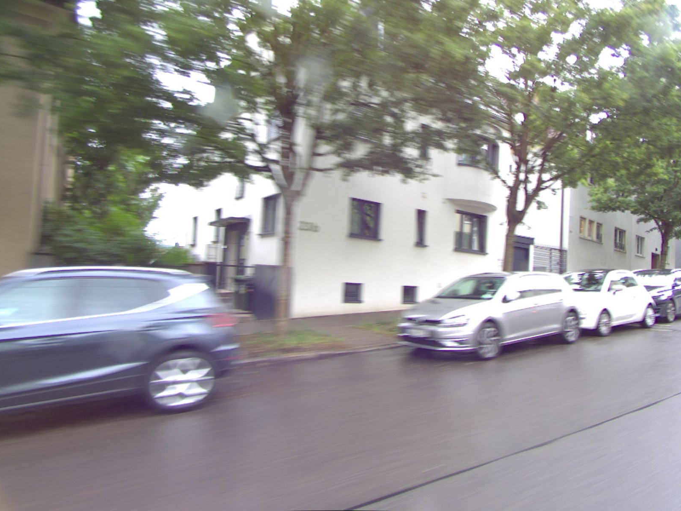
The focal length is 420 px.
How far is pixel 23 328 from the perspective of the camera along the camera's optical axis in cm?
384

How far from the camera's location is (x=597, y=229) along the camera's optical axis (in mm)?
24034

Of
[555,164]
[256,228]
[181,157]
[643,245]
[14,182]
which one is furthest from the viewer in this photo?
[643,245]

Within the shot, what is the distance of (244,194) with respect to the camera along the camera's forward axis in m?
15.5

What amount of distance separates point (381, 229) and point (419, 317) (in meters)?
6.78

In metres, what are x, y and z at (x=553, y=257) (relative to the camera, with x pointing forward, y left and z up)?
(21.30, -10.81, -0.09)

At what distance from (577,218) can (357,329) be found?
18833 millimetres

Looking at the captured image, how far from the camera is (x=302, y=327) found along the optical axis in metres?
9.32

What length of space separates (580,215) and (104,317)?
79.0 ft

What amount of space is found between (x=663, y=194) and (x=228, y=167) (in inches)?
748

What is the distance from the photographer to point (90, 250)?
957 centimetres

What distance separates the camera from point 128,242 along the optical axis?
9832 mm

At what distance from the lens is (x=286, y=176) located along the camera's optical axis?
845 centimetres

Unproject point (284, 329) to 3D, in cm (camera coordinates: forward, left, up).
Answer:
(913, 123, -156)

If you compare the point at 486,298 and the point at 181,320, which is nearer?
the point at 181,320

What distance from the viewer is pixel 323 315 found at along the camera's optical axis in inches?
484

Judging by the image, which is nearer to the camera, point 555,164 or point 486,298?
point 486,298

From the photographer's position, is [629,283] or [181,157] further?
[629,283]

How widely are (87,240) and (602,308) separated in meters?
12.1

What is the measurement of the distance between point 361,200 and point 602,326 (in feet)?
24.4

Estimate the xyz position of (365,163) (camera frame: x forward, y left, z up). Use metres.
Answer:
(9.18, -0.56, 1.94)

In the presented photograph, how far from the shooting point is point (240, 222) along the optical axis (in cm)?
1513

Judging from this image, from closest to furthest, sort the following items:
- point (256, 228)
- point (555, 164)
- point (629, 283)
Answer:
point (629, 283)
point (555, 164)
point (256, 228)
